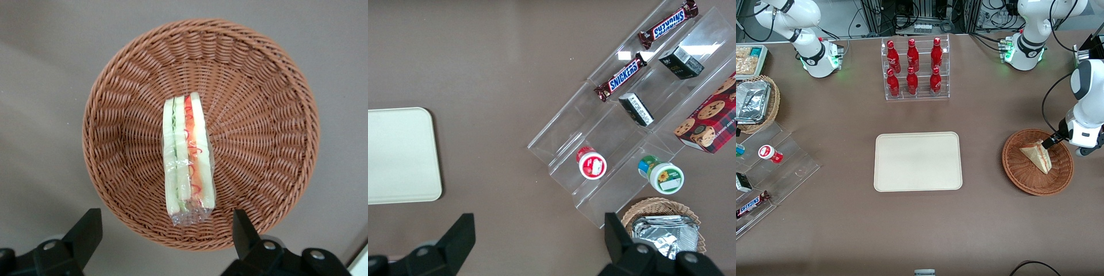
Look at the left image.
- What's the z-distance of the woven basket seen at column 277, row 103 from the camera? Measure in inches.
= 11.6
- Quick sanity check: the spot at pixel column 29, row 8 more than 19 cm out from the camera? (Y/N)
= Y
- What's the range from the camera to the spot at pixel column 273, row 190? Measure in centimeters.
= 30.1
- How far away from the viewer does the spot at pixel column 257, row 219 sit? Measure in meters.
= 0.297
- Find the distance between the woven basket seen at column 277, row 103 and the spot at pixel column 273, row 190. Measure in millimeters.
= 117
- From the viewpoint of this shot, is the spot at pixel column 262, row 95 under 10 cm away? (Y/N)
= N
